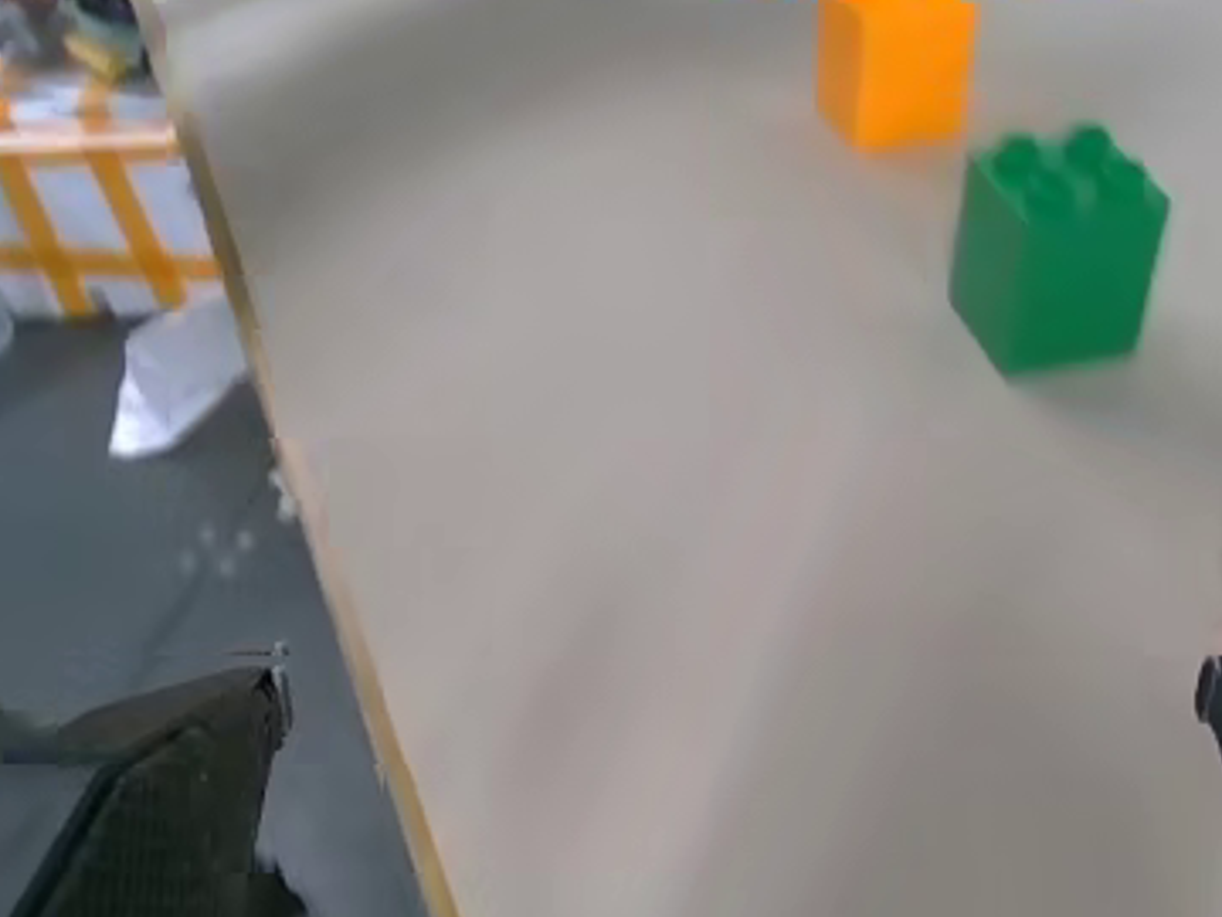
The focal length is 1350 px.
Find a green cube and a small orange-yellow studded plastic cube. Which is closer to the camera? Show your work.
Green cube: at (1060, 219), depth ~ 26.2 cm
Small orange-yellow studded plastic cube: at (894, 15), depth ~ 33.0 cm
Compare the depths: 26.2 < 33.0
Closer to the camera: green cube
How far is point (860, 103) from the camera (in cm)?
34.4
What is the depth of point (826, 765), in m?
0.22
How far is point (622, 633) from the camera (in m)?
0.24
